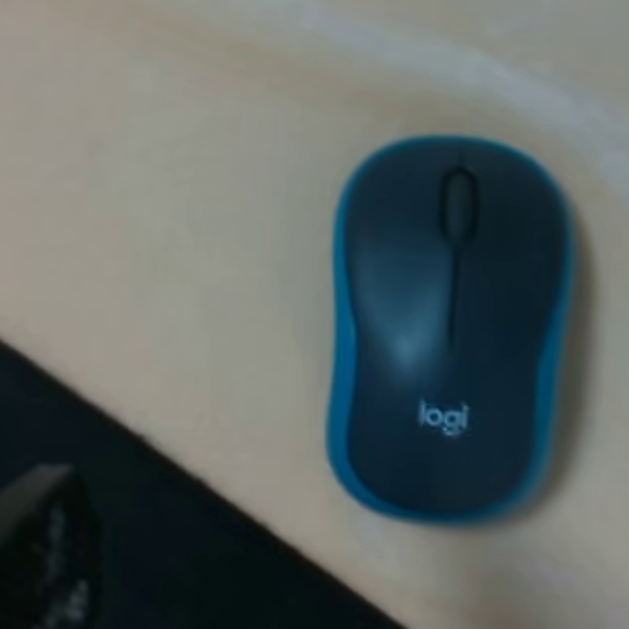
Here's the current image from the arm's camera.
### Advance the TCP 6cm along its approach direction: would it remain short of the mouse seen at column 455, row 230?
yep

